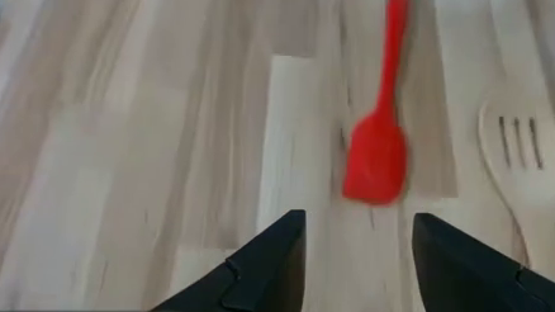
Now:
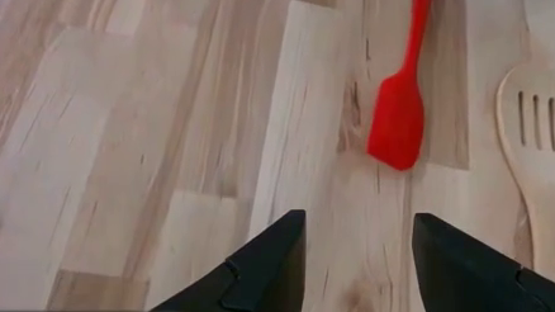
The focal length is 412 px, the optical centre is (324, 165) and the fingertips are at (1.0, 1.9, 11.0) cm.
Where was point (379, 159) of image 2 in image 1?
[362, 196]
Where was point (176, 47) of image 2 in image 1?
[170, 111]
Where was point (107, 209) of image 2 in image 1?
[116, 271]
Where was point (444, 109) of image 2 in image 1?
[426, 140]
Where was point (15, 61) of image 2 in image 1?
[23, 142]
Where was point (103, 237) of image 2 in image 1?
[114, 301]
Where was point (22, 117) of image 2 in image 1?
[32, 193]
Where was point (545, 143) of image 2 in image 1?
[530, 162]
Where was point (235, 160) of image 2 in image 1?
[233, 211]
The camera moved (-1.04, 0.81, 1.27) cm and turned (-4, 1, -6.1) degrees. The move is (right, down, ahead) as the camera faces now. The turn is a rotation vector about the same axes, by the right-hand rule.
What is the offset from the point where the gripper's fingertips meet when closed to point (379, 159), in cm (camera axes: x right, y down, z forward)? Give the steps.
In image 1: (362, 196)
Lens distortion: small, but the shift is too small to rely on once the turn is undone
Depth: about 25.7 cm
Right of the camera = (x - centre x) * depth / focal length = (379 - 324) * 25.7 / 412 = 3.4 cm
Down from the camera = (y - centre y) * depth / focal length = (159 - 165) * 25.7 / 412 = -0.4 cm
Offset = (right, down, depth) - fingertips = (3.4, -0.4, 25.7) - (1.0, 1.9, 11.0) = (2.4, -2.3, 14.7) cm
Would closing now pinch that exact spot? no
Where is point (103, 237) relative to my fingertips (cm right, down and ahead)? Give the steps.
In image 1: (114, 301)
Lens distortion: small, but the shift is too small to rely on once the turn is undone
Depth: about 21.0 cm
Right of the camera = (x - centre x) * depth / focal length = (103 - 324) * 21.0 / 412 = -11.3 cm
Down from the camera = (y - centre y) * depth / focal length = (237 - 165) * 21.0 / 412 = 3.7 cm
Offset = (right, down, depth) - fingertips = (-11.3, 3.7, 21.0) - (1.0, 1.9, 11.0) = (-12.3, 1.8, 10.0) cm
Would closing now pinch that exact spot? no
